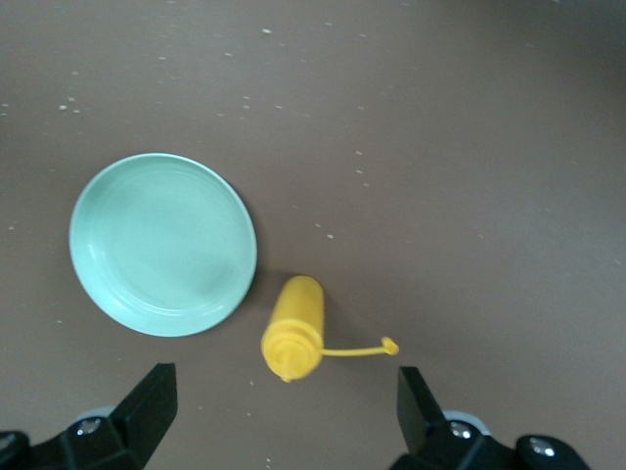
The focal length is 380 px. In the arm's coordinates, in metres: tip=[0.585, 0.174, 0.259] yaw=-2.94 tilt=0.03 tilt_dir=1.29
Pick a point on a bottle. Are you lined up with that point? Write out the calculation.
Bottle: at (293, 327)
Spot straight below the gripper: (307, 255)
Offset right in the picture ≈ -0.007 m
Offset up in the picture ≈ -0.028 m
Picture right, in the arm's axes = (cos(yaw), sin(yaw)) = (cos(-2.94), sin(-2.94)) = (-0.980, -0.200)
Picture up, in the arm's axes = (-sin(yaw), cos(yaw)) = (0.200, -0.980)
Move = offset right × picture right + offset up × picture up = -0.007 × (-0.980, -0.200) + (-0.028) × (0.200, -0.980) = (0.001, 0.029) m
Goal = tip + move = (0.585, 0.174) + (0.001, 0.029) = (0.586, 0.203) m
Distance to move = √(0.001² + 0.029²) = 0.029 m
Lined up (within 0.02 m)? 0.029 ≥ 0.02, so no
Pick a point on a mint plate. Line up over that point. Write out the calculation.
Mint plate: at (162, 243)
Spot straight below the gripper: (307, 255)
Offset right in the picture ≈ -0.160 m
Offset up in the picture ≈ 0.016 m
Picture right, in the arm's axes = (cos(yaw), sin(yaw)) = (cos(-2.94), sin(-2.94)) = (-0.980, -0.200)
Picture up, in the arm's axes = (-sin(yaw), cos(yaw)) = (0.200, -0.980)
Move = offset right × picture right + offset up × picture up = -0.160 × (-0.980, -0.200) + 0.016 × (0.200, -0.980) = (0.160, 0.016) m
Goal = tip + move = (0.585, 0.174) + (0.160, 0.016) = (0.745, 0.190) m
Distance to move = √(0.160² + 0.016²) = 0.161 m
Lined up to begin with (within 0.02 m)? 0.161 ≥ 0.02, so no
